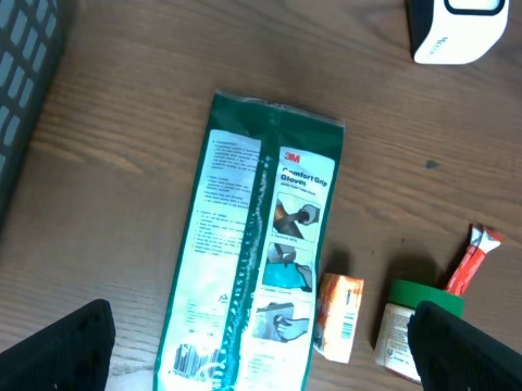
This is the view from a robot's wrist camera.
I'd like to know the width of the small orange box. (Unit: cm) Roughly is fine. Format: JSON
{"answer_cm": 3}
wondering how long the small orange box is
(Unit: cm) Roughly is fine. Format: JSON
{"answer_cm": 7}
